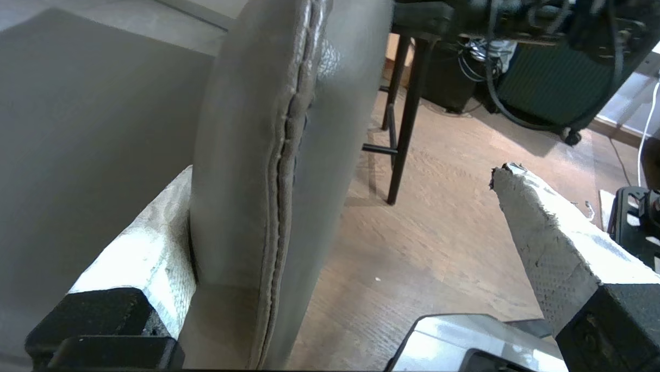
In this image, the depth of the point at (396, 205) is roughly 1.16 metres.
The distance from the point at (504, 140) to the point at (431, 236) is 0.66 metres.
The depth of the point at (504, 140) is 1.46 metres.
